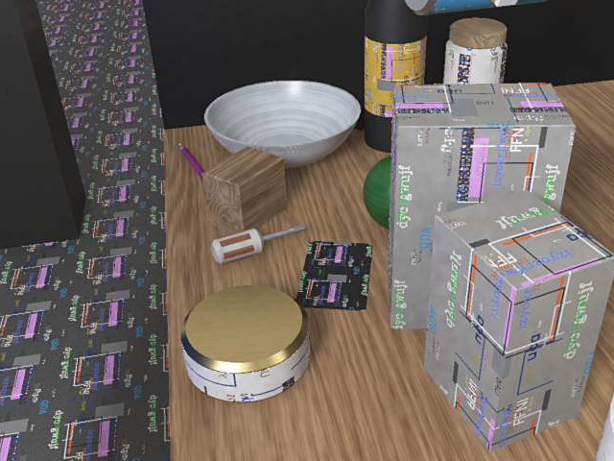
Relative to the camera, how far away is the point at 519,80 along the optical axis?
104.3cm

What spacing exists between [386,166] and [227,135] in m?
0.22

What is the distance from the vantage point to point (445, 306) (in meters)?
0.42

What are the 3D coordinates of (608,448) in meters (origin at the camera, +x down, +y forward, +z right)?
(0.091, 0.293, 0.127)

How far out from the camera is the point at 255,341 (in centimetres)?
44.9

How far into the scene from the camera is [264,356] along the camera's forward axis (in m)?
0.44

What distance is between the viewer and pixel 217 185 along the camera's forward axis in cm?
59.3

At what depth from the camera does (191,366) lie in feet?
1.48

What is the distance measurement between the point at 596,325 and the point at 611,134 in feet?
1.37

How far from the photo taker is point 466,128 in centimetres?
41.2

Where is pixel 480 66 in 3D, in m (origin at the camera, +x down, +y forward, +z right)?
(-0.167, 0.711, 0.176)

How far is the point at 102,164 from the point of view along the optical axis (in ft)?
8.16

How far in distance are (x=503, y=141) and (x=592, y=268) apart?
0.318ft

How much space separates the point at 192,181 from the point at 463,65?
30.0 centimetres

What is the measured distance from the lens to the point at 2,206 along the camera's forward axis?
2.00 meters

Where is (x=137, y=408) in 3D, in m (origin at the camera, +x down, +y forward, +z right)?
(0.390, 1.544, -0.371)

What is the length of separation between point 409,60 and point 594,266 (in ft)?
1.20
